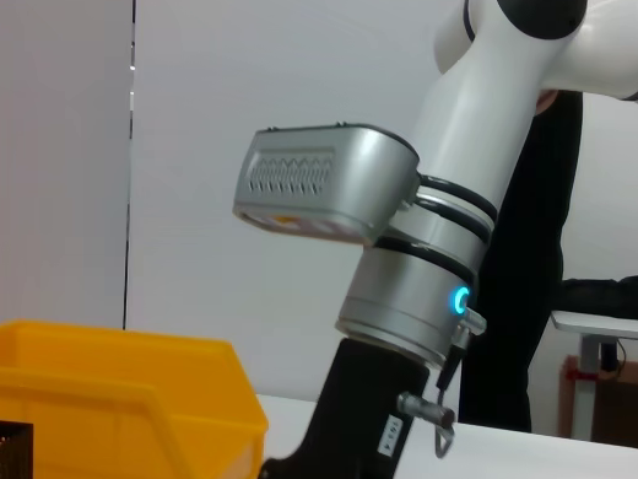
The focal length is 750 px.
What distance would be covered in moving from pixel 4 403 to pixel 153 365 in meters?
0.131

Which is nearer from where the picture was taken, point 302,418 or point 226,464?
point 226,464

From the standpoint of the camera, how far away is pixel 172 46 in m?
0.865

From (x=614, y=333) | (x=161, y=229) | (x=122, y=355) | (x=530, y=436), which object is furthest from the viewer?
(x=614, y=333)

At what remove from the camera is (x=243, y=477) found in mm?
515

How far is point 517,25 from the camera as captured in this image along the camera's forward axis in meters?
0.423

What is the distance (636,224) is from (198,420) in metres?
2.331

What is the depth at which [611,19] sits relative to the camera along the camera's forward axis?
1.479 feet

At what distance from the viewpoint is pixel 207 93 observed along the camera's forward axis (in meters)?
0.861

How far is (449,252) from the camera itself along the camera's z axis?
38.4 cm

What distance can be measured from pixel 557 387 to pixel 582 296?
0.652m

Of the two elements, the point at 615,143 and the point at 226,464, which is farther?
the point at 615,143

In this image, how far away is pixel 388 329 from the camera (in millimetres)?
370

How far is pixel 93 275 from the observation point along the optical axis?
826mm

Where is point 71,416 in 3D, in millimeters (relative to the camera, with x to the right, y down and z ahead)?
(-149, 107, 447)

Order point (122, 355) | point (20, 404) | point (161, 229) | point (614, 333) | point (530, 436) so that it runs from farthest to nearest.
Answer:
point (614, 333) → point (161, 229) → point (530, 436) → point (122, 355) → point (20, 404)

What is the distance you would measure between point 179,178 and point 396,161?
0.567 metres

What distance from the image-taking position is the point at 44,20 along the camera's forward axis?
71.3 centimetres

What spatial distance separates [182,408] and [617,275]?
7.602 feet

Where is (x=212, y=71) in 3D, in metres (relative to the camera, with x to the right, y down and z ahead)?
(-0.121, -0.192, 0.858)

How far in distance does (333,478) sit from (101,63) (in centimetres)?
59.6

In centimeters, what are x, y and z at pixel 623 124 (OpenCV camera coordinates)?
(101.2, -38.1, 256.2)
